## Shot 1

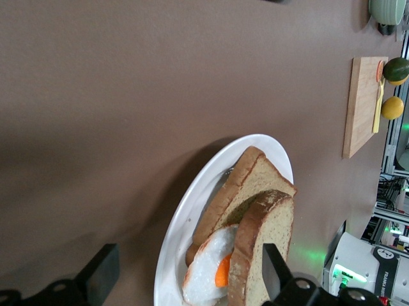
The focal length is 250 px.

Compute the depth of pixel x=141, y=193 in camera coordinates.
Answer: Maybe 19.1 cm.
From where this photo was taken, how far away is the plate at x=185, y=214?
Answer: The camera is 18.6 cm from the plate at x=185, y=214.
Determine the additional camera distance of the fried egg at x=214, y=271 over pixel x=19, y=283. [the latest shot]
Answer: It's 8.4 cm deeper.
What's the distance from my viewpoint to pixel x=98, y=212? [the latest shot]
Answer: That's 16.9 cm.
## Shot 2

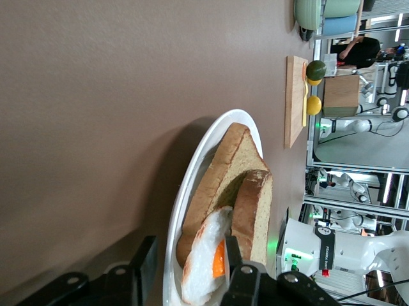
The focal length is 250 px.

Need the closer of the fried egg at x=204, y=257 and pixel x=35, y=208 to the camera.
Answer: Pixel x=35, y=208 is closer to the camera.
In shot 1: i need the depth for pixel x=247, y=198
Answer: About 24.2 cm.
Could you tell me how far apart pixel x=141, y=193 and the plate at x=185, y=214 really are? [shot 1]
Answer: I'd say 3.8 cm.
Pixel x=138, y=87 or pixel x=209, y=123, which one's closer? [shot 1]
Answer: Pretty sure it's pixel x=138, y=87.
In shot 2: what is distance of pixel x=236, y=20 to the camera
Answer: Estimated at 29.5 cm.
